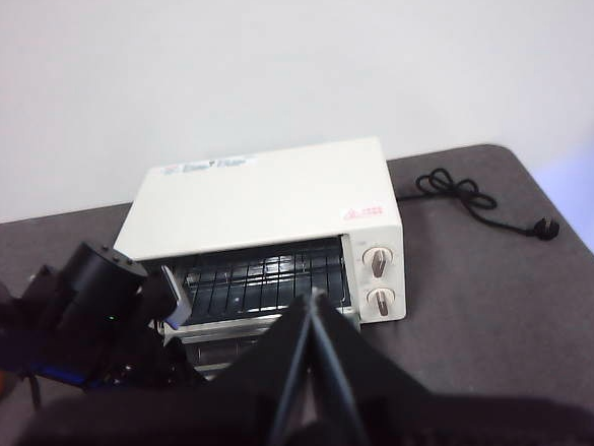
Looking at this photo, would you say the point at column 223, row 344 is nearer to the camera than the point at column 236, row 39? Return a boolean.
true
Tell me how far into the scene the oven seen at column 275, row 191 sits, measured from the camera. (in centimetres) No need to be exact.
61 cm
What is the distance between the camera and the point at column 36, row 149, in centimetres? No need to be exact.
94 cm
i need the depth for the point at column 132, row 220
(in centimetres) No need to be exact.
61 cm
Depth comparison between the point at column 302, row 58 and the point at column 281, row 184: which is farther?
the point at column 302, row 58
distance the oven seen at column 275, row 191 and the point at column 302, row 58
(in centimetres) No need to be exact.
36 cm
